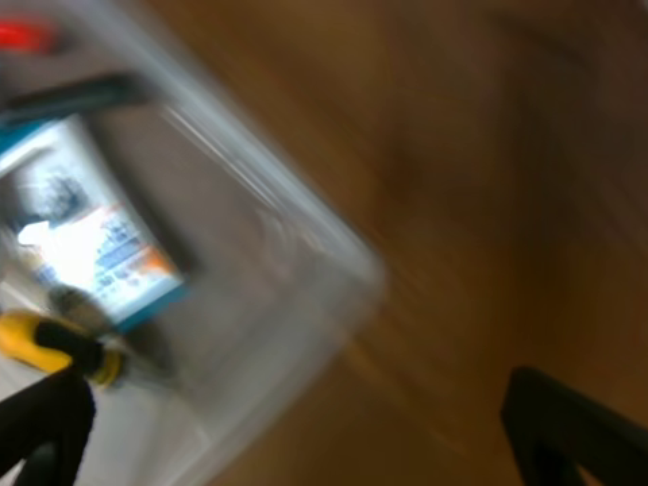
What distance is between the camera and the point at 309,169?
0.301 m

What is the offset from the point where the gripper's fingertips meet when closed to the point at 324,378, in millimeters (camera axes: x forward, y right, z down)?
(225, 7, 64)

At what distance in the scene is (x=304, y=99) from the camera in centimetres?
29.5

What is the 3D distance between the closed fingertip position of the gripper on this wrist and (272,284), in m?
0.212

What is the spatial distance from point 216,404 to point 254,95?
0.708ft

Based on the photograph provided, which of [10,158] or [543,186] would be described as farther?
[543,186]

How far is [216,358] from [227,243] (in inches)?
3.20

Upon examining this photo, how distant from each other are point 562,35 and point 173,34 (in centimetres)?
27.4

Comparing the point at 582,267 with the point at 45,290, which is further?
the point at 582,267

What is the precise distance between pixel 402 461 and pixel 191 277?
0.213 meters

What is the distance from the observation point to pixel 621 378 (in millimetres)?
369

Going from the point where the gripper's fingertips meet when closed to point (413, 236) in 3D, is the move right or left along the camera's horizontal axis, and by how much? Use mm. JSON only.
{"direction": "right", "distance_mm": 71}

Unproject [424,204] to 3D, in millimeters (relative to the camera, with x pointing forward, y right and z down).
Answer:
(320, 71, -28)

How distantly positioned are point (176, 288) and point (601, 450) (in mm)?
243

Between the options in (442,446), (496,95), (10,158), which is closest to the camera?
(10,158)

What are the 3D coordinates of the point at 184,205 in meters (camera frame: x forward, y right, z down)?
(0.287, -0.094, -0.025)

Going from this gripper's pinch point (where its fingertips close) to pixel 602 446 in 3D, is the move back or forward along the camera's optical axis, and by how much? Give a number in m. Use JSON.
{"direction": "back", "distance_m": 0.026}

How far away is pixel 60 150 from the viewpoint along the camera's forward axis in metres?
0.248

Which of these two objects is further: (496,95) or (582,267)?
(582,267)

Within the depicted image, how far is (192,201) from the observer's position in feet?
0.945

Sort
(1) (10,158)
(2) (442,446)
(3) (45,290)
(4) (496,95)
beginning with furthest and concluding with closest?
1. (2) (442,446)
2. (4) (496,95)
3. (3) (45,290)
4. (1) (10,158)

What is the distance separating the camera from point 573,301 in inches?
13.90

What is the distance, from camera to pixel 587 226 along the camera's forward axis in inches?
13.70

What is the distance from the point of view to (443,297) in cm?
33.1

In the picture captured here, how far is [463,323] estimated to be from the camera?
33.7 centimetres

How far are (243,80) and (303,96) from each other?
0.134ft

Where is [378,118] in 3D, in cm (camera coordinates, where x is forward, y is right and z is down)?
(30.7, 3.7, -8.7)
